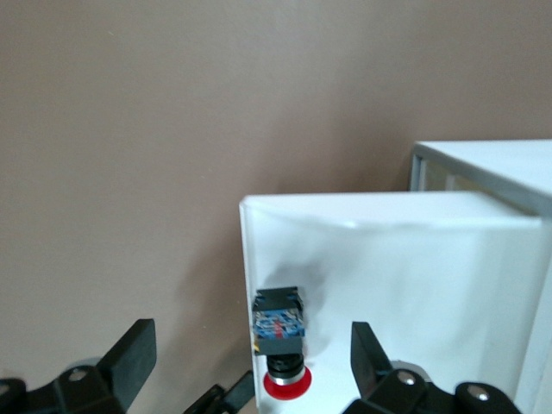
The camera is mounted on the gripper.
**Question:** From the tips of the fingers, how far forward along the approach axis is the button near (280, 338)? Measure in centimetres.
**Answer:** 5.3

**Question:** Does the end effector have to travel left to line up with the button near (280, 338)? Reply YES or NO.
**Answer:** NO

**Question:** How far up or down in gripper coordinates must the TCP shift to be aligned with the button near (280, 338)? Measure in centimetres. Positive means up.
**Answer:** -3.3

